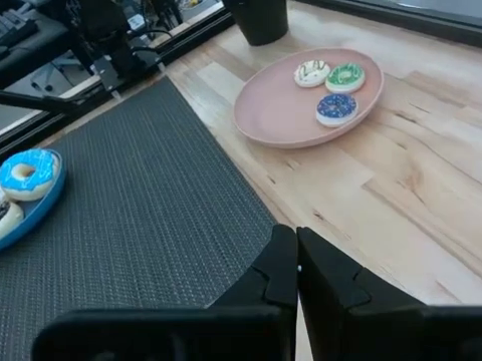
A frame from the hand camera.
If this photo were flipped vertically, top to bottom, would the blue donut located at (36,158) be on the left or right side of the green donut located at (346,73)?
Left

Would sliding the green donut located at (346,73) leftward in the image start closing the horizontal gap to the blue donut located at (36,158)?
Yes

Turning the image 90 degrees clockwise, in which half would the blue plate located at (36,209) land, bottom or top?
Top

